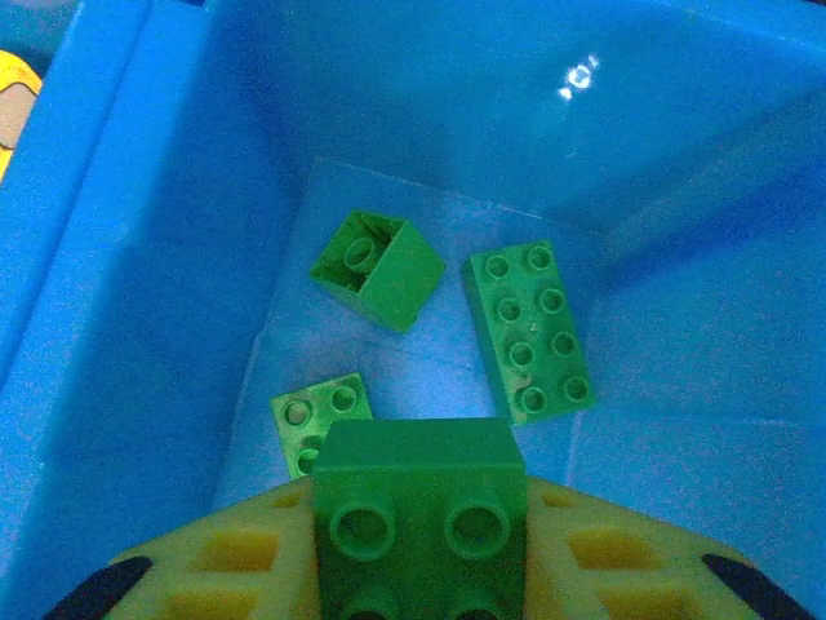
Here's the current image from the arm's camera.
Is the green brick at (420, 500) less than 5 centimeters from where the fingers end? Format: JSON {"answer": true}
